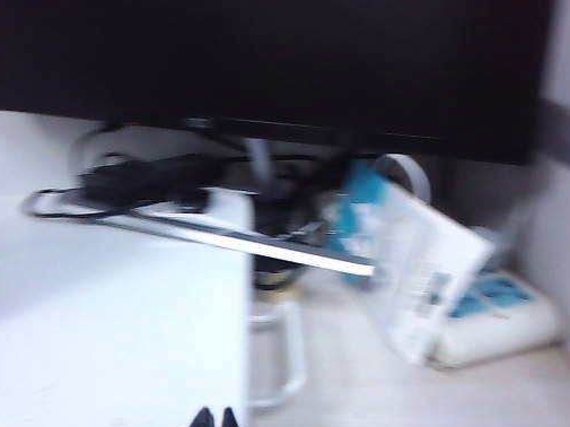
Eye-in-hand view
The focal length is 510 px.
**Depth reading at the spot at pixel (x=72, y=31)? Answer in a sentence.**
It's about 46.8 centimeters away.

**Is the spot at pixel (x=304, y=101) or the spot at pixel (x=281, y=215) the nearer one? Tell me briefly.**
Going with the spot at pixel (x=304, y=101).

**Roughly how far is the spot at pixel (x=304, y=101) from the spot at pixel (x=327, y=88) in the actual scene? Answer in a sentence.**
The distance is about 2.2 centimeters.

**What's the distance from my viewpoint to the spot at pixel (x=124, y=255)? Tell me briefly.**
Somewhere near 41.8 centimeters.

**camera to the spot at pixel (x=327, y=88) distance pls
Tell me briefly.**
Close to 41.1 centimeters.

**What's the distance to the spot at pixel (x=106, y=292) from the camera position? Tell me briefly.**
36.8 centimeters from the camera.

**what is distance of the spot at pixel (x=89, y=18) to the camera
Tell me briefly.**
45.7 centimeters, roughly.

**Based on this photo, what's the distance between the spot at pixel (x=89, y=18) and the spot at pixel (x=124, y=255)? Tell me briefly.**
Close to 21.8 centimeters.

